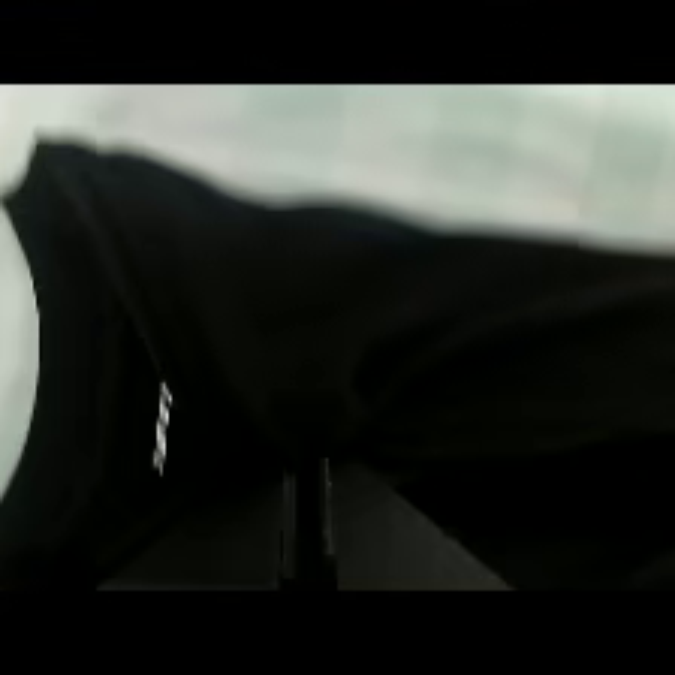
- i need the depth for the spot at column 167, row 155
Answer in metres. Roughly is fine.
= 0.25
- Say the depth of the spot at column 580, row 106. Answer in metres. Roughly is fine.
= 0.30
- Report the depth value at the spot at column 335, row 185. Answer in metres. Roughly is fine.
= 0.27
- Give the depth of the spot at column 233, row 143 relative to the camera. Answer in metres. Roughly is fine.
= 0.26
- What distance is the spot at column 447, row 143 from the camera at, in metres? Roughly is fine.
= 0.28
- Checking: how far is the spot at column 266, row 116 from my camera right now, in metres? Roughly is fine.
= 0.26
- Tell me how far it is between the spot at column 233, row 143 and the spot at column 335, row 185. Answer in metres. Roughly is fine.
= 0.04
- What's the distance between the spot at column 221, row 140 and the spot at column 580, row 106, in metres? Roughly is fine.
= 0.15
